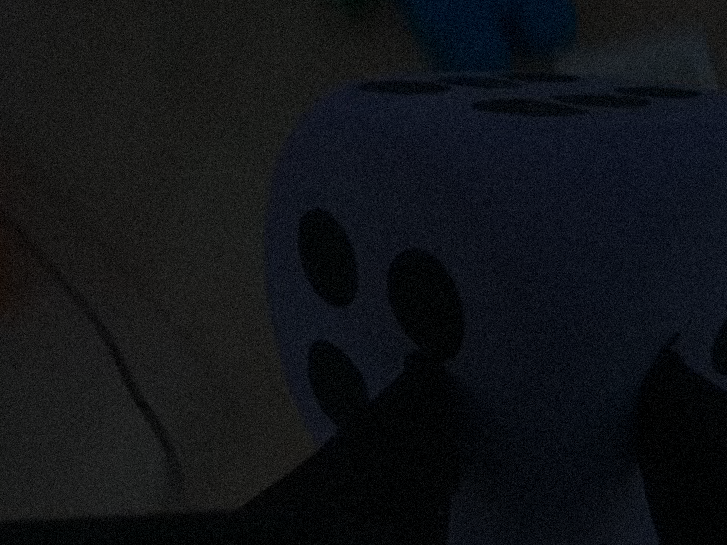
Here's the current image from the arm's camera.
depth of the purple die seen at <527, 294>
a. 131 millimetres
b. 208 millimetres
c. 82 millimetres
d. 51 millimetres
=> c
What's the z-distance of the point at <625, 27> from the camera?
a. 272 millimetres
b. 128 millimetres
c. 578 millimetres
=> a
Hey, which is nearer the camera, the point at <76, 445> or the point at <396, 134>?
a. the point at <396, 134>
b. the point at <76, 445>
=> a
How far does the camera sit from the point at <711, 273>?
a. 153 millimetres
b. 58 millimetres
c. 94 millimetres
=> c
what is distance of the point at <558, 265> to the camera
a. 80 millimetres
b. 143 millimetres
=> a
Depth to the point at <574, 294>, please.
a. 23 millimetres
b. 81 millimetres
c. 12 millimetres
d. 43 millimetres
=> b
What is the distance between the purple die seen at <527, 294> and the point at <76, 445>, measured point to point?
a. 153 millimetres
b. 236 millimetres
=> b
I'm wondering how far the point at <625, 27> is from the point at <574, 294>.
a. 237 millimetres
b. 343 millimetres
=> a
